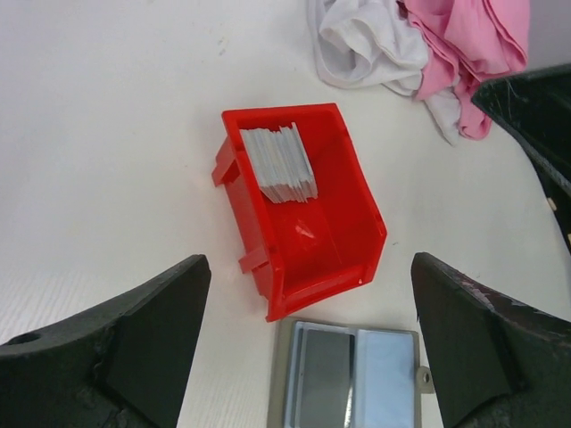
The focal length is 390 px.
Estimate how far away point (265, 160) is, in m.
0.328
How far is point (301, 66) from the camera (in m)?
0.478
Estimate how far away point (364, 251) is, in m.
0.384
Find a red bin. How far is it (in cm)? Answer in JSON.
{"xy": [312, 241], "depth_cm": 41.1}
